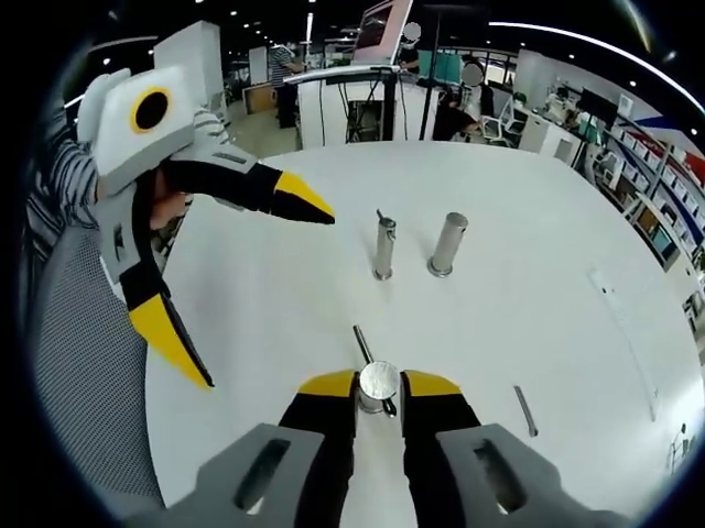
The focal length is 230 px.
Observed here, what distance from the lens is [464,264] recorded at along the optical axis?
9.22 inches

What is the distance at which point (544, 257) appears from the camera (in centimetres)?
24.7

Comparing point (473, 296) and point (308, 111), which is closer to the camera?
point (473, 296)

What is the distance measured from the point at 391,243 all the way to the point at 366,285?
50mm

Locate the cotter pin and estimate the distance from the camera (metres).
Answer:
(525,410), 0.132 metres

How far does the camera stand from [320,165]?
0.37 meters

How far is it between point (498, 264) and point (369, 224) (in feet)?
0.52

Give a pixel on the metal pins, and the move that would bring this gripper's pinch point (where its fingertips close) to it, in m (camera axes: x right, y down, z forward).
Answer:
(448, 243), offset (0.067, -0.084, 0.069)

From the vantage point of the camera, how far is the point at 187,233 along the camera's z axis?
0.26 metres

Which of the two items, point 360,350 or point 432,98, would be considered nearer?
point 360,350

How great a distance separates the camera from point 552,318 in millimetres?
189

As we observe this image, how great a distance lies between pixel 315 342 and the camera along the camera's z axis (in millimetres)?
177

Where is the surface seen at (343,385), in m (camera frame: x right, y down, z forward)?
(-0.010, 0.050, 0.091)

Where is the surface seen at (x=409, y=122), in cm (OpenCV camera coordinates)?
(36.0, -125.4, 168.4)

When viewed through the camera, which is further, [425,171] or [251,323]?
[425,171]

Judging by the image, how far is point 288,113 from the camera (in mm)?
2678

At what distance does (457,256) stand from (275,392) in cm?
21.9

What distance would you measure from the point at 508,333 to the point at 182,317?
32.0 cm

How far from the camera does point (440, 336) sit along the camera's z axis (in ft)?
0.60

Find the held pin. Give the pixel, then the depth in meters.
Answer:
(380, 381), 0.104 meters
